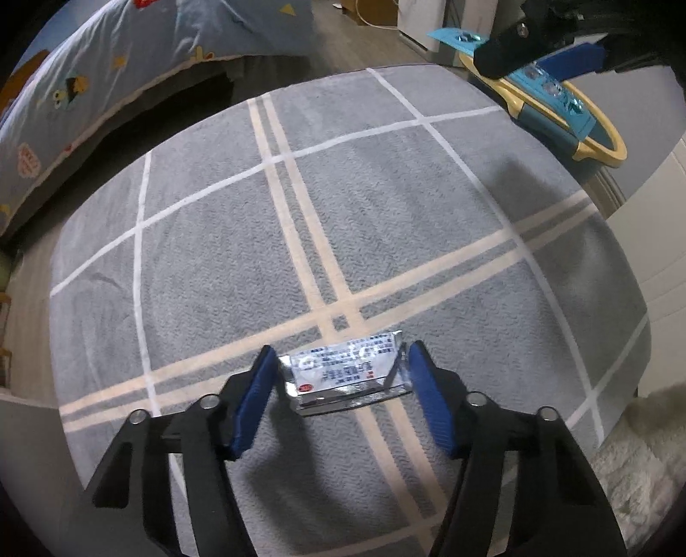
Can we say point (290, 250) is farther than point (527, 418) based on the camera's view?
Yes

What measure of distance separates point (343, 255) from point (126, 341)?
15.4 cm

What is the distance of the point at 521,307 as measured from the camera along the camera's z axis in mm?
127

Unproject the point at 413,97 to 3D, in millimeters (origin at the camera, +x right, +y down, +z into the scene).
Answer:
(66, -175, 196)

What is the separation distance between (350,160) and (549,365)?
18.4 centimetres

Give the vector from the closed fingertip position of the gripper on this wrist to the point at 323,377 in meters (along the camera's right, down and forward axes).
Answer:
(-0.009, 0.007, -0.018)

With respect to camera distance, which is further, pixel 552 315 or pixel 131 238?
pixel 131 238

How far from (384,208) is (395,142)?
0.065 meters

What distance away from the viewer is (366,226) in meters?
0.150

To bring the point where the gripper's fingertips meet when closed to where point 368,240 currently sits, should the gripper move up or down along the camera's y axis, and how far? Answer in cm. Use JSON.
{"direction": "up", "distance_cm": 5.9}

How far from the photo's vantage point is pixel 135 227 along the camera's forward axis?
0.159 m

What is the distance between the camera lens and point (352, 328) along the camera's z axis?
13.0 cm

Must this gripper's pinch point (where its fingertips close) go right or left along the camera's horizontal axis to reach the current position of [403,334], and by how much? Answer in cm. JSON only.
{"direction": "right", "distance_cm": 3.0}

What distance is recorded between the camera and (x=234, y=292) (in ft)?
0.455

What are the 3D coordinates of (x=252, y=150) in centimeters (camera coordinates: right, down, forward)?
(-7.0, -10.3, 17.8)

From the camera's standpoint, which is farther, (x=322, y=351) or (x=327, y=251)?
(x=327, y=251)

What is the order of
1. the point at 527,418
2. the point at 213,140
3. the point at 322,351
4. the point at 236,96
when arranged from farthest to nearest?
the point at 236,96 → the point at 213,140 → the point at 322,351 → the point at 527,418

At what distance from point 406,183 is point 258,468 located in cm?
18.8

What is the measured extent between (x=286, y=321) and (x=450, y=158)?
159 millimetres

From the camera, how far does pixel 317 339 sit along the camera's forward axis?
0.421 ft

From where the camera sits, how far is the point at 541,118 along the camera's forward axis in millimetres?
155

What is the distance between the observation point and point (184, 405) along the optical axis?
11.5 cm

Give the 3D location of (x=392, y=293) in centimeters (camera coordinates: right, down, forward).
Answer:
(2.5, 0.5, 13.5)

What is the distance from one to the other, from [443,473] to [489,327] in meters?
0.080

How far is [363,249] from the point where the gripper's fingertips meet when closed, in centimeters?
5.7

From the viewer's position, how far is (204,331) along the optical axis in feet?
0.429

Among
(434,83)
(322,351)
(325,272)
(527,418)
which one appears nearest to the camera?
(527,418)
